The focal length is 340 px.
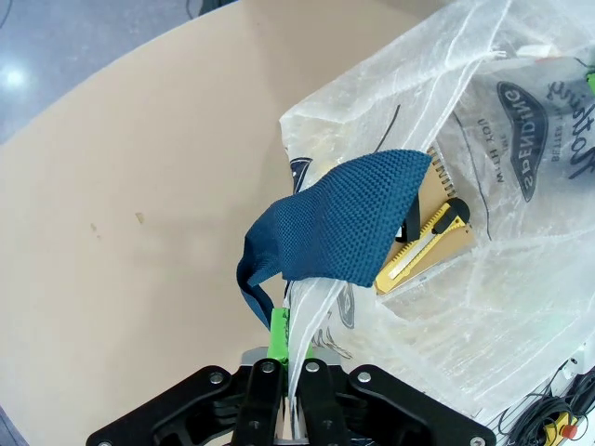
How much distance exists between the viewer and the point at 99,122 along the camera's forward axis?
331mm

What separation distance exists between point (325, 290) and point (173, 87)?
1.090 ft

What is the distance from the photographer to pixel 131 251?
33.7 centimetres

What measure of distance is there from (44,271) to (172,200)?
18.9cm

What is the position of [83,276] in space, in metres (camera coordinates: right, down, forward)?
(-0.244, 0.055, 0.328)

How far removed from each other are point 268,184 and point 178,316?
174 mm

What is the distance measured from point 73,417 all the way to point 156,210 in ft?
0.994

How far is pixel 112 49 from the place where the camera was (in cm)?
115.0

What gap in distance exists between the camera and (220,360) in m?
0.350

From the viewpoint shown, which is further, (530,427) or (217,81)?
(530,427)

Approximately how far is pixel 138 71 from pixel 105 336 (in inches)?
12.30

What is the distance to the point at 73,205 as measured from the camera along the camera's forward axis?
327 mm

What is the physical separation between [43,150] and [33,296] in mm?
180

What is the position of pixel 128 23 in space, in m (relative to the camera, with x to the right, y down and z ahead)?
(-0.739, -0.896, 1.156)

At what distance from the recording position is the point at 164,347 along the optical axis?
0.341 m

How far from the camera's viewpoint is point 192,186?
0.348 metres

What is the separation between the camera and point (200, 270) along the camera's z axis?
1.143ft

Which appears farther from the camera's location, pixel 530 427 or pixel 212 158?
pixel 530 427

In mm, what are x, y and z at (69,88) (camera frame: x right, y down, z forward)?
(-978, -597, 1124)

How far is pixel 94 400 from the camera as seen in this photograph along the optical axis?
32.6 centimetres
